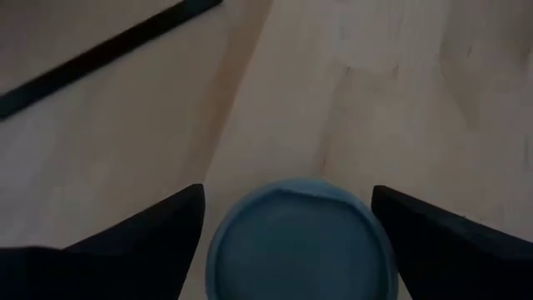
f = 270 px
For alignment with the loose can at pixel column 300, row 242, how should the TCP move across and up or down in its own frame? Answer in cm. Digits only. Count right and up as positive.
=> (0.1, -0.8)
